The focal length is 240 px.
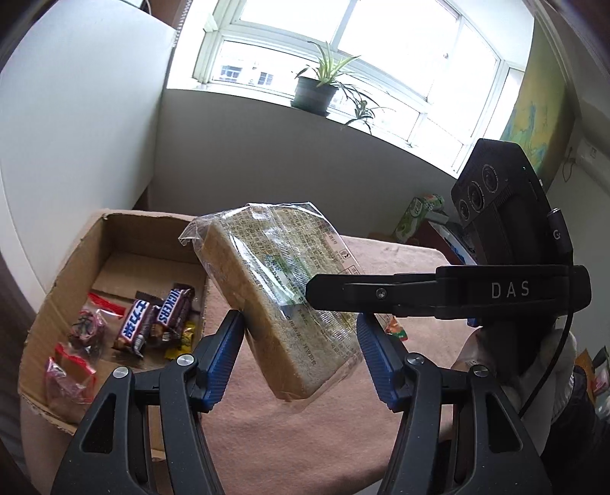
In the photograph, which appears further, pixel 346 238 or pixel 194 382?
pixel 346 238

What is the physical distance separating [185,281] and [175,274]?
0.02 metres

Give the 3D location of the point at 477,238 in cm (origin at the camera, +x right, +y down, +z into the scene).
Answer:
(11.8, -1.0, 12.4)

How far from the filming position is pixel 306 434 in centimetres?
17.6

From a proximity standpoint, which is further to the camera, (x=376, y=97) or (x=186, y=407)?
(x=376, y=97)

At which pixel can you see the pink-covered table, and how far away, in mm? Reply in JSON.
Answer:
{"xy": [305, 438], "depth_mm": 172}

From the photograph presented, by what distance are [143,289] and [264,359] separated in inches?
8.45

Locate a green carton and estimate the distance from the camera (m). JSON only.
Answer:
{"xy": [416, 217], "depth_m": 0.999}

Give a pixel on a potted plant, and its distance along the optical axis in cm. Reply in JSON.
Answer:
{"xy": [317, 87], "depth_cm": 61.7}

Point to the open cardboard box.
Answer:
[57,305]

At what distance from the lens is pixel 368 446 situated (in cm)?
17.5

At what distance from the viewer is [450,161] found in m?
1.82

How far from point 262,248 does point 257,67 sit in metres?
1.49

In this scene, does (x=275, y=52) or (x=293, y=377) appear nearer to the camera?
(x=293, y=377)

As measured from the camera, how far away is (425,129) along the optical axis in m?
1.55

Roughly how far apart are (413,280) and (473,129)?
2.53 metres

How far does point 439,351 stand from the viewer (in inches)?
12.10

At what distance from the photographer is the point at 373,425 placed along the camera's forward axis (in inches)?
7.71

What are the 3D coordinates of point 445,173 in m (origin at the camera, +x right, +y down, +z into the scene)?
(0.720, -0.394, 0.955)

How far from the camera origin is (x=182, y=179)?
27.93 inches

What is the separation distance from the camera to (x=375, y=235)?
1115 millimetres
